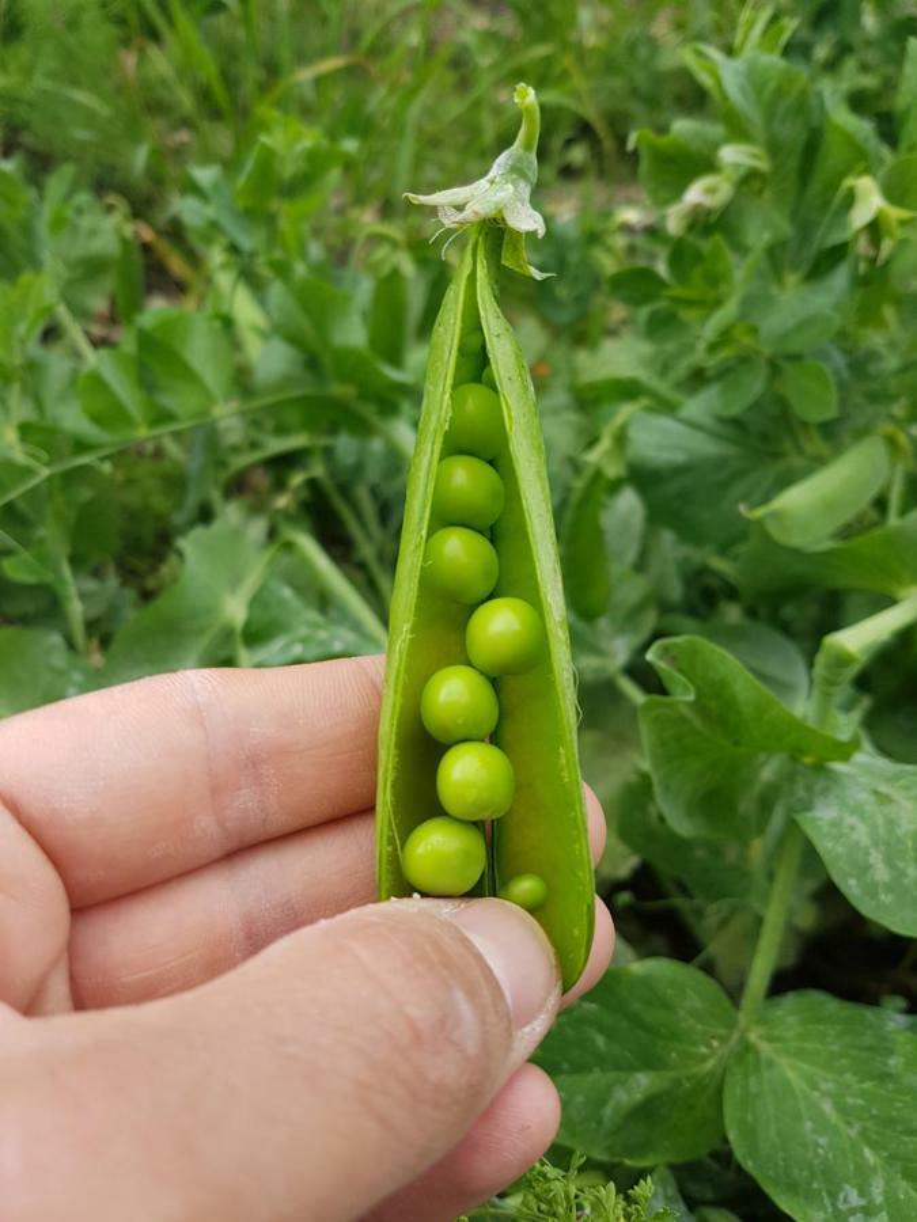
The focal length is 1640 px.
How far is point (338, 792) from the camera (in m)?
0.223
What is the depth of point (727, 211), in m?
0.253
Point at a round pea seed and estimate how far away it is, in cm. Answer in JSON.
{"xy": [443, 856], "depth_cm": 18.0}
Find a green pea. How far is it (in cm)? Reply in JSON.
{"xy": [476, 781], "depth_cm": 18.0}
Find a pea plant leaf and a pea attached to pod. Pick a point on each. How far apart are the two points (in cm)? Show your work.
Pea plant leaf: at (722, 740), depth: about 21.4 cm
Pea attached to pod: at (485, 608), depth: about 18.4 cm
Gap in the image plane: about 3.6 cm
Depth gap = 21.4 - 18.4 = 3.0 cm
Total distance = sqrt(gap in the image plane^2 + depth gap^2) = sqrt(3.6^2 + 3.0^2) = 4.7 cm
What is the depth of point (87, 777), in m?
0.204
